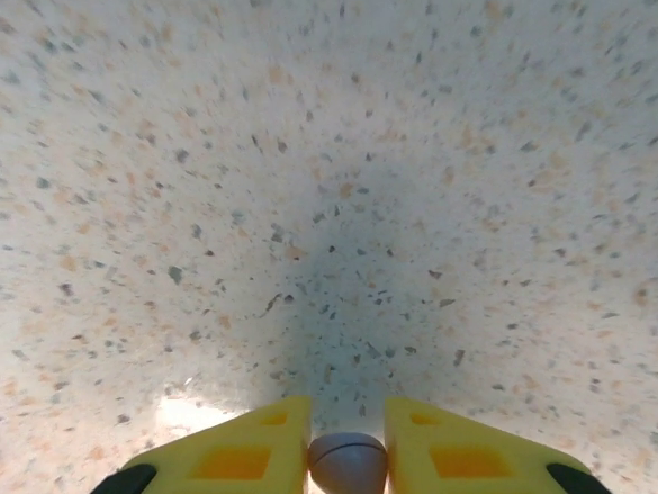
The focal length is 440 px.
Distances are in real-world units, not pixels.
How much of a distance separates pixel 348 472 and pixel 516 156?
0.08 m

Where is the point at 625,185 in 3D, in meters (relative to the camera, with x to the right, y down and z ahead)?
(0.072, -0.015, 0.103)

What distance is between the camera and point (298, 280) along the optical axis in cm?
10.8

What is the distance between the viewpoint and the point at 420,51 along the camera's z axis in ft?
0.34

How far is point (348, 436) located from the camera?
92 millimetres

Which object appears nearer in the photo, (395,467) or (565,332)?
(395,467)

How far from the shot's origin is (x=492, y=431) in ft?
0.23

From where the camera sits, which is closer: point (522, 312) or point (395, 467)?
point (395, 467)

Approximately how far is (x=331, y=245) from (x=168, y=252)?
40 millimetres

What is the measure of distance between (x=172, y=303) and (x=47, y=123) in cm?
5.2

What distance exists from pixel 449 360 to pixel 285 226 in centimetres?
5.2

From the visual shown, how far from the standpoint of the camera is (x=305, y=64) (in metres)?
0.10

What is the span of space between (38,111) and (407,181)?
9.0 centimetres

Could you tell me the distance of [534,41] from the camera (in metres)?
0.10

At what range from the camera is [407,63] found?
103 millimetres

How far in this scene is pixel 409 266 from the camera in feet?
0.35

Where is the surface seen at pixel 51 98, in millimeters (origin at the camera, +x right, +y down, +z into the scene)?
(-66, -36, 107)

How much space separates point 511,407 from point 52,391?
11.6cm

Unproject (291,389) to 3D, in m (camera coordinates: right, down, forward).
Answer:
(-0.009, 0.036, 0.109)

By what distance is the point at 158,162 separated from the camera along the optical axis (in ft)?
0.35
